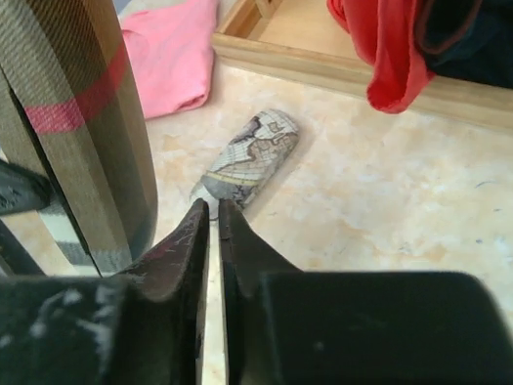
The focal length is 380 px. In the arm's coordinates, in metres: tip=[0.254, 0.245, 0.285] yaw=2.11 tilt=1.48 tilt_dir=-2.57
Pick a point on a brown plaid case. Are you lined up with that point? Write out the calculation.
Brown plaid case: pixel (26, 8)
Where the gripper would land if lowered straight down: (321, 326)
Offset right in the image: about -0.013 m
Offset up in the image: about 0.013 m
Image right, in the arm's axes = (cos(yaw), sin(yaw)) = (cos(2.11), sin(2.11)) = (-0.513, 0.858)
Image up, in the arm's axes = (-sin(yaw), cos(yaw)) = (-0.858, -0.513)
Move = offset right * image right + offset up * image up = -0.013 * (-0.513, 0.858) + 0.013 * (-0.858, -0.513) = (-0.004, -0.018) m
Goal = tip + move = (0.254, 0.245) + (-0.004, -0.018) = (0.250, 0.227) m
Length of the move = sqrt((-0.004)^2 + (-0.018)^2) = 0.018 m
Lined up (within 0.02 m)? 0.018 < 0.02, so yes
